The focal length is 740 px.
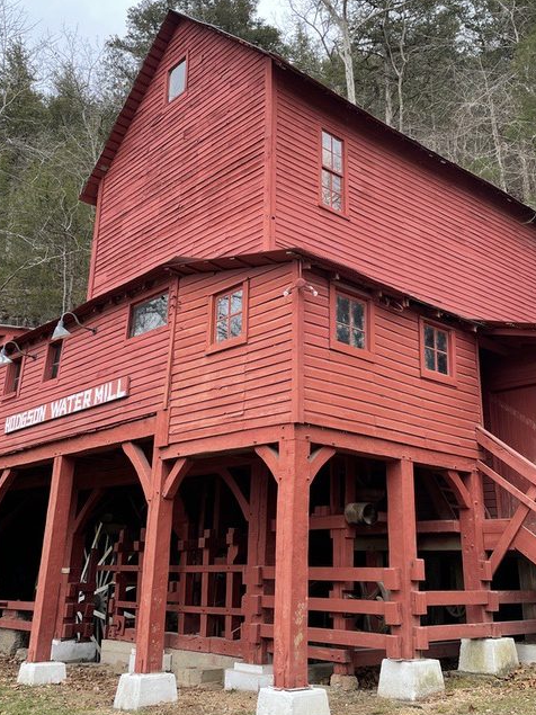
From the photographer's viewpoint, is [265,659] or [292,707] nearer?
[292,707]

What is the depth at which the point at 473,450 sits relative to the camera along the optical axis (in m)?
12.2

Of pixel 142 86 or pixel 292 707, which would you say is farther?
pixel 142 86

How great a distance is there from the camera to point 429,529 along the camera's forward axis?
1187cm

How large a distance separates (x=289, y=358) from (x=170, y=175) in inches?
266

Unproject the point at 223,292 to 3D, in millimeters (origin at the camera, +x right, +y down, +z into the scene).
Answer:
(-659, -973, 10984)

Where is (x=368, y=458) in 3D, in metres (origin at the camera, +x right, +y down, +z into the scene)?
(1.61, 1.61, 11.95)

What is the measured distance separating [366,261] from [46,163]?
21.2 meters

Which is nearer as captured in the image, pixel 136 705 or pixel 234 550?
pixel 136 705

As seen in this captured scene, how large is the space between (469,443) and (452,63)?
24.4 metres

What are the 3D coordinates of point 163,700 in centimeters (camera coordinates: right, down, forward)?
(-137, 453, 1014)

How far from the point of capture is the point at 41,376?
15008 mm

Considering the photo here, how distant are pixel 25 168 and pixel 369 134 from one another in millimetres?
21400

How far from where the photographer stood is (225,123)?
13491 millimetres

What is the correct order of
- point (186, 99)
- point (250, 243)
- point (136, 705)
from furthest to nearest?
point (186, 99)
point (250, 243)
point (136, 705)

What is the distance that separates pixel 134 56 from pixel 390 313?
27.5m

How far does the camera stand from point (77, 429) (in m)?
13.2

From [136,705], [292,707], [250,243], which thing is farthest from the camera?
[250,243]

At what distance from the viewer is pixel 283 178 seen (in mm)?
12312

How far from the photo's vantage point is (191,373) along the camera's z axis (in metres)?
11.0

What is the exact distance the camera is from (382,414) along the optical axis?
10615mm

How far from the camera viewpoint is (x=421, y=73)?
31868 mm

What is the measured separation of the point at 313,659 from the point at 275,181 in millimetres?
7829
